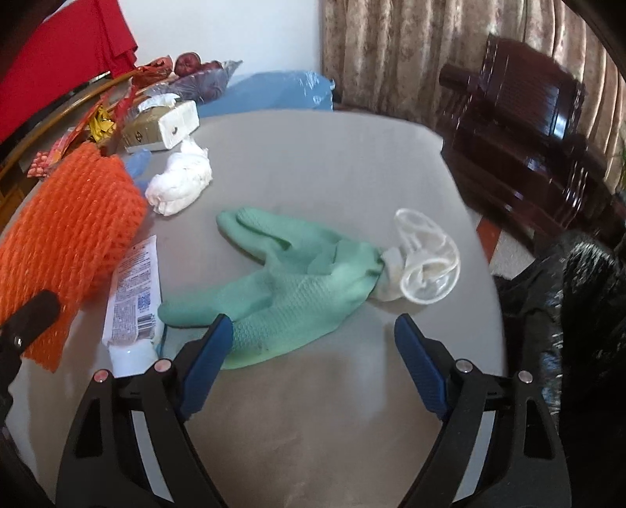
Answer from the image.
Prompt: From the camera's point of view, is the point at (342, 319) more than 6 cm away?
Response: yes

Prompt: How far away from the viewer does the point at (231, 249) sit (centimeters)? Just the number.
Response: 15.8

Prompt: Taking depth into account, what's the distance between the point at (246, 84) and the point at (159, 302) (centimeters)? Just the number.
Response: 68.8

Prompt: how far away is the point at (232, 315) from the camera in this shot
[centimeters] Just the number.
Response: 11.5

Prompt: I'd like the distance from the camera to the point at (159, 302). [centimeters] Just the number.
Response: 12.7

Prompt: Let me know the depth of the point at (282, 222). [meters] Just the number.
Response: 0.152

